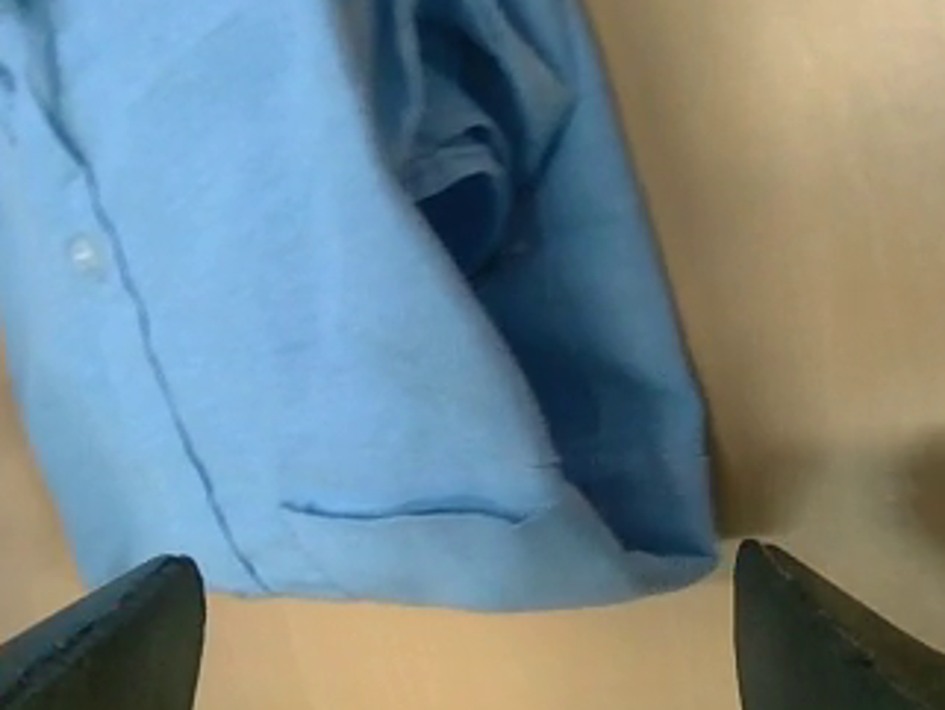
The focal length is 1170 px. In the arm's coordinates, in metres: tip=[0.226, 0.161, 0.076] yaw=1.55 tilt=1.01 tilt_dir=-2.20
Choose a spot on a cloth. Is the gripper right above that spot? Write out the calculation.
Cloth: at (319, 257)
Where the gripper would land: (592, 534)
Error right in the picture ~ -0.047 m
Error up in the picture ~ 0.033 m
Picture right, in the arm's axes = (cos(yaw), sin(yaw)) = (cos(1.55), sin(1.55)) = (0.021, 1.000)
Picture up, in the arm's axes = (-sin(yaw), cos(yaw)) = (-1.000, 0.021)
Move = error right * picture right + error up * picture up = -0.047 * (0.021, 1.000) + 0.033 * (-1.000, 0.021) = (-0.034, -0.046) m
Goal = tip + move = (0.226, 0.161) + (-0.034, -0.046) = (0.192, 0.115) m
Distance to move = sqrt((-0.034)**2 + (-0.046)**2) = 0.057 m
Lined up (within 0.02 m)? 0.057 >= 0.02, so no
